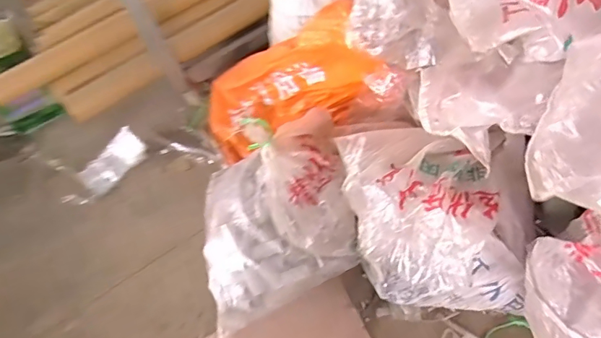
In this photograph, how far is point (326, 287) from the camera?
1.224 metres

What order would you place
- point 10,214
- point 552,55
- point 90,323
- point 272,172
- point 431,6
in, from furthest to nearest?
point 10,214, point 90,323, point 272,172, point 431,6, point 552,55

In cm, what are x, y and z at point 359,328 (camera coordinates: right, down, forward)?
(15.9, 43.3, 117.5)

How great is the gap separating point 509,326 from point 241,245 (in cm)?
73.8

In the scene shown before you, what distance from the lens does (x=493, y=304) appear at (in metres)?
1.093

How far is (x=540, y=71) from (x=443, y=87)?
0.187m

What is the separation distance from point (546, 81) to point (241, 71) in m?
0.863

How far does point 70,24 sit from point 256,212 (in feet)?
3.172

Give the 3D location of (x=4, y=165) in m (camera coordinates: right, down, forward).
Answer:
(-1.185, -0.016, 1.738)

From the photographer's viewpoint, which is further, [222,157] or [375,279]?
[222,157]

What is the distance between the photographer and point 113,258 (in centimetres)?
146.0

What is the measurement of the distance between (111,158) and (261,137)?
793 millimetres

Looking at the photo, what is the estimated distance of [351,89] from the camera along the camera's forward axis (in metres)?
1.169

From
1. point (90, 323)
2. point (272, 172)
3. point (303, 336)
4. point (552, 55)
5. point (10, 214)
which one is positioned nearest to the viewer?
point (552, 55)

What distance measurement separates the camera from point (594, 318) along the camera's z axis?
71.6 centimetres

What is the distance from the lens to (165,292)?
1449 mm

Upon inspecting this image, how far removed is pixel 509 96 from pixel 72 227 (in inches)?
54.25

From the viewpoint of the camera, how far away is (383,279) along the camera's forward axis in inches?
43.57

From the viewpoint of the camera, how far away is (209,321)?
126.1 centimetres

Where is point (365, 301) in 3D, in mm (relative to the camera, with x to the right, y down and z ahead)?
(185, 380, 1243)

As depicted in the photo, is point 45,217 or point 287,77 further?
point 45,217

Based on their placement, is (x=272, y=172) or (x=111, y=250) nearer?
(x=272, y=172)

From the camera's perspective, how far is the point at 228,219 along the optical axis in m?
1.206
